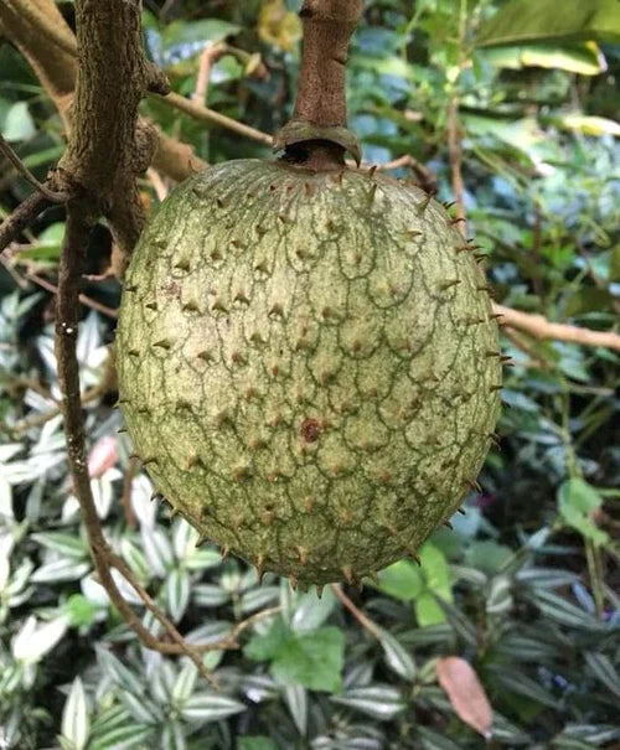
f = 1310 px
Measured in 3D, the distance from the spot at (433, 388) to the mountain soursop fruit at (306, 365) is 45 millimeters.
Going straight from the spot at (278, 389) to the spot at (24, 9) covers 184 millimeters.
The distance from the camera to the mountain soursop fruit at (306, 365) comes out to 445 millimeters.
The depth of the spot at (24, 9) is 501 millimeters.
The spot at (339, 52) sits 459 millimeters from the camera.
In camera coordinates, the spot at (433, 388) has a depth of 453 millimeters.
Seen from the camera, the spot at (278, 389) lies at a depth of 445 millimeters.
